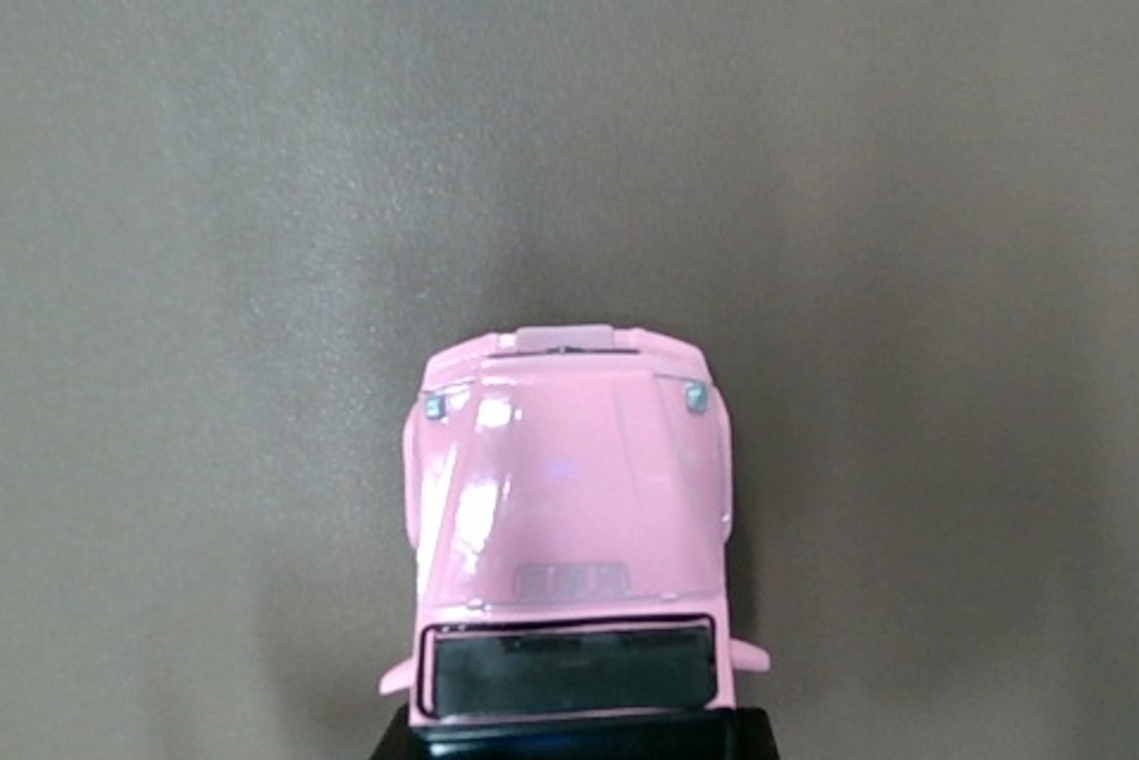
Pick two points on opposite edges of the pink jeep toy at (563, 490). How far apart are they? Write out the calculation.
True size ≈ 5.5 cm
Edge pixels: (553, 326), (577, 714)
Size in pixels = √((577 − 553)² + (714 − 326)²) = 389 px
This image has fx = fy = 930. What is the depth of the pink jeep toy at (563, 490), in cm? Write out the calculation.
Depth = focal length × true size / size in pixels = 930 × 5.5 / 389 = 13.1 cm
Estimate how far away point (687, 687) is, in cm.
12.4
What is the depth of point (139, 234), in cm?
15.4
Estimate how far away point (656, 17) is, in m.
0.157
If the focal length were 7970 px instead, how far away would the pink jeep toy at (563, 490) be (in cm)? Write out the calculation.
Depth = focal length × true size / size in pixels = 7970 × 5.5 / 389 = 112.7 cm
